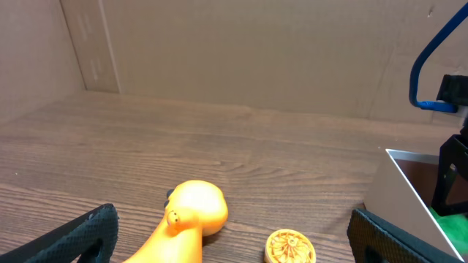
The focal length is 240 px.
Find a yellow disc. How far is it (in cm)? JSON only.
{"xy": [288, 245], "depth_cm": 25.0}
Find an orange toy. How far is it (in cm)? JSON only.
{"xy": [195, 214], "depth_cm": 23.3}
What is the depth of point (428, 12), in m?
0.46
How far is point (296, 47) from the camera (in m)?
0.53
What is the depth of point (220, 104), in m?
0.63
